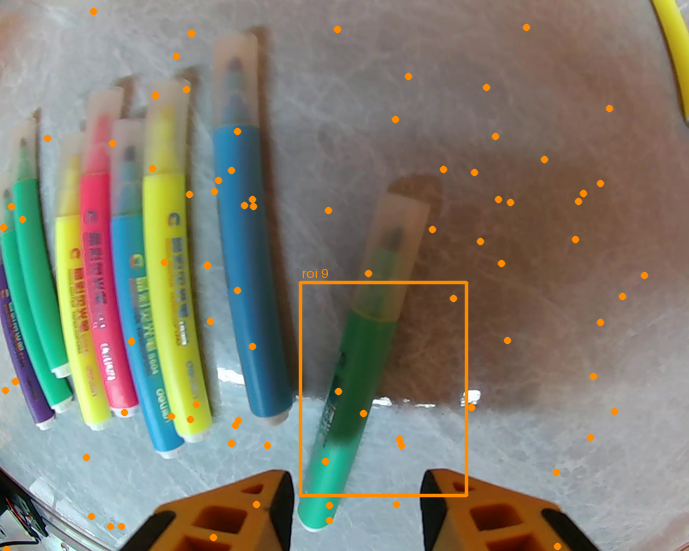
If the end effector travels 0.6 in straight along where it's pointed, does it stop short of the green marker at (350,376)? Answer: Yes
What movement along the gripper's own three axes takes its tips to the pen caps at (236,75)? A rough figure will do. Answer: 2 in left; 4 in up; 3 in forward
